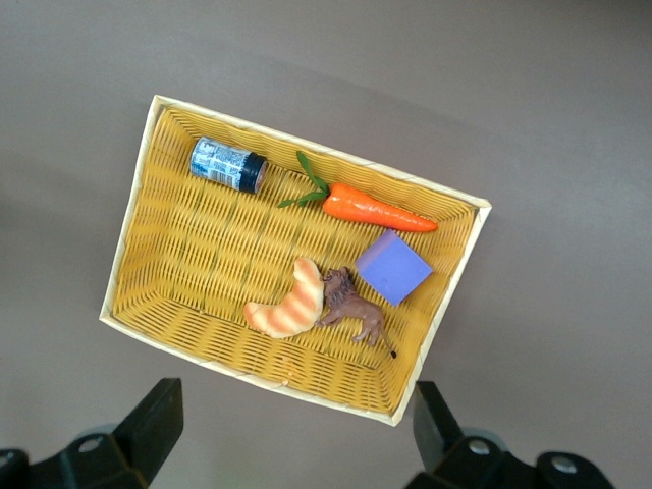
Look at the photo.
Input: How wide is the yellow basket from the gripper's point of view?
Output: Roughly 15.1 in.
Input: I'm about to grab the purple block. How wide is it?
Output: Roughly 2.9 in.
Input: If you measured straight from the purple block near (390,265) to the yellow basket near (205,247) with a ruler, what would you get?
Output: Roughly 9.5 in.
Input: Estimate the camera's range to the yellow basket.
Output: Roughly 20.3 in.
